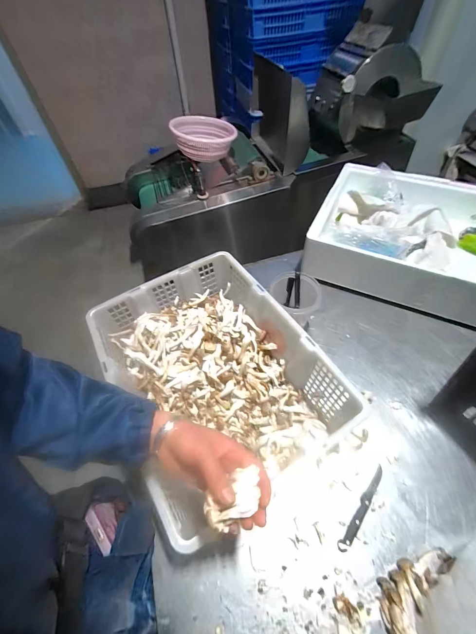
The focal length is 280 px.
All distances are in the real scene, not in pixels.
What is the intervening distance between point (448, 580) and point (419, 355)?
1.441 feet

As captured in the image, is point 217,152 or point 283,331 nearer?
point 283,331

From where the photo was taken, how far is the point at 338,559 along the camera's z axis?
0.475 meters

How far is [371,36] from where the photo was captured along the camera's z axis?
1402 millimetres

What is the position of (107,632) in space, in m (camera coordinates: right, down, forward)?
(-0.147, 0.354, 0.316)

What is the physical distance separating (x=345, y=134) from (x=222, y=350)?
1.411m

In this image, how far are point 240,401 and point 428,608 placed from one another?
1.374 ft

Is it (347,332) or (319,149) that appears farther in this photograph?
(319,149)

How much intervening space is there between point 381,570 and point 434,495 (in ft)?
0.565

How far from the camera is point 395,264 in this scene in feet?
2.414

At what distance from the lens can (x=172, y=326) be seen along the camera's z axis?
64.5 centimetres

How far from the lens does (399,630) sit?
0.406 meters

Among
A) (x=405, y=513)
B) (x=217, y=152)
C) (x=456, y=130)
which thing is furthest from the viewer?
(x=456, y=130)

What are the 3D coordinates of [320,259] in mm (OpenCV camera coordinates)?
(233, -164, 800)

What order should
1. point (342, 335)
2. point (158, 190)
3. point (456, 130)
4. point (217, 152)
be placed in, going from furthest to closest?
point (456, 130) > point (158, 190) > point (217, 152) > point (342, 335)

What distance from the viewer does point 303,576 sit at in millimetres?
464

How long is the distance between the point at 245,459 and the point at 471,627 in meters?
0.404

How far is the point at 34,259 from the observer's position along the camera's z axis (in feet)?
5.587

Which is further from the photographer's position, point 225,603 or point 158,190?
point 158,190

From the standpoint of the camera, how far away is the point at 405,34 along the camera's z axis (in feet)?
4.377

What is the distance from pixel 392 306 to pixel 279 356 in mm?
393

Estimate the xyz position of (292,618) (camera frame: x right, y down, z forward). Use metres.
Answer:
(0.083, 0.462, 0.432)

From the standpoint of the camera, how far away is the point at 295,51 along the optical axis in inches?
74.72
